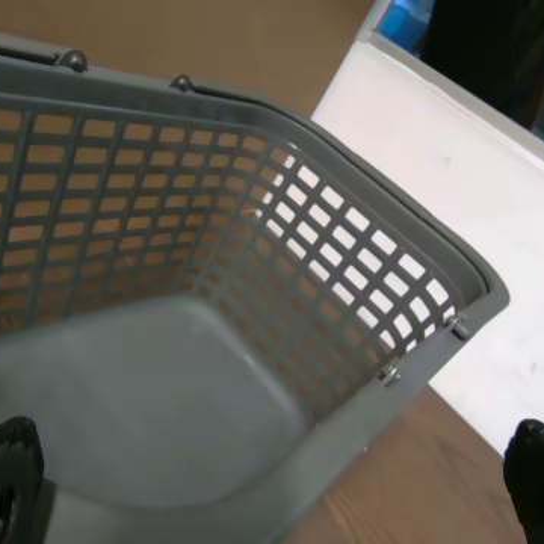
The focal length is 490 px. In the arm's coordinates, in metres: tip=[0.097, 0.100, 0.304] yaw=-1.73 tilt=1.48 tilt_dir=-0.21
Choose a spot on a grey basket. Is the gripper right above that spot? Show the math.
Grey basket: at (419, 257)
Where the gripper would land: below the picture
Gap right in the picture ≈ 0.188 m
Gap up in the picture ≈ 0.323 m
Picture right, in the arm's axes = (cos(yaw), sin(yaw)) = (cos(-1.73), sin(-1.73)) = (-0.159, -0.987)
Picture up, in the arm's axes = (-sin(yaw), cos(yaw)) = (0.987, -0.159)
Move = gap right * picture right + gap up * picture up = 0.188 * (-0.159, -0.987) + 0.323 * (0.987, -0.159) = (0.289, -0.237) m
Target = tip + move = (0.097, 0.100) + (0.289, -0.237) = (0.386, -0.137) m
Length of the move = sqrt(0.289^2 + (-0.237)^2) = 0.374 m
Lined up (within 0.02 m)? 0.374 >= 0.02, so no
